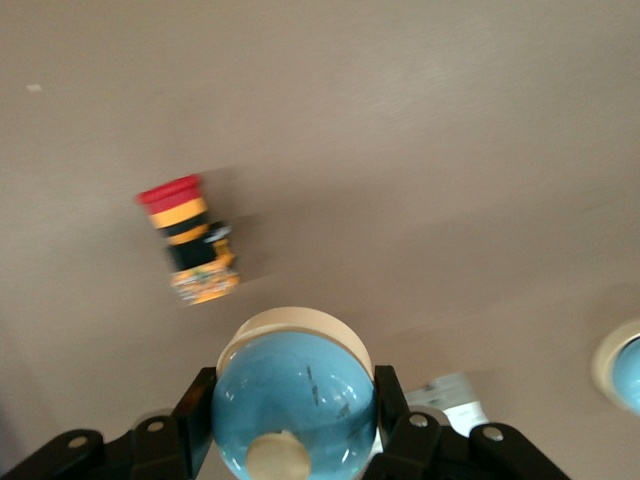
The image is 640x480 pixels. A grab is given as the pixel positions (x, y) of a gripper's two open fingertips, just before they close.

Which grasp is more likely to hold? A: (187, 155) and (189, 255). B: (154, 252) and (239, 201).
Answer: B

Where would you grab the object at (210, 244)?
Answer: [[162, 248], [241, 223]]

